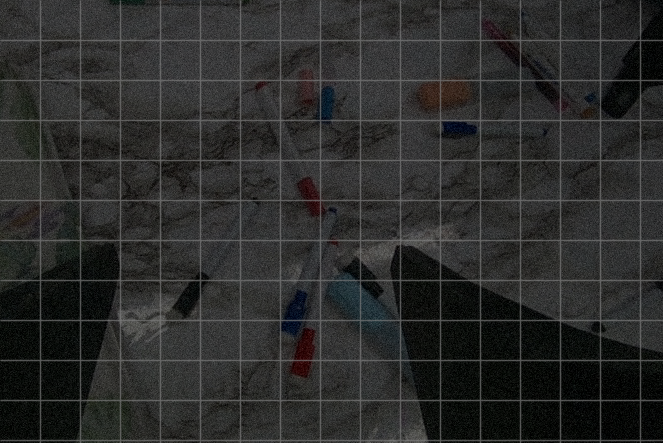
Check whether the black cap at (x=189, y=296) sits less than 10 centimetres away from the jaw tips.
nope

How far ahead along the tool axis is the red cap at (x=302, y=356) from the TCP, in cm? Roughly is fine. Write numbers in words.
five centimetres

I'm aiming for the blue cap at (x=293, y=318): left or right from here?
right

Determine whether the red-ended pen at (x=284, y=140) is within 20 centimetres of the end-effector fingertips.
nope

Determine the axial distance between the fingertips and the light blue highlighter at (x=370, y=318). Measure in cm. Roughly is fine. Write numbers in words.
eight centimetres

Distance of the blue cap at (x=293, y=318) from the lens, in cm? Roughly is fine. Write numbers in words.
thirty-six centimetres

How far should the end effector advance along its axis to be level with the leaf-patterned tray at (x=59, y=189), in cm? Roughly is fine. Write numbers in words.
fifteen centimetres

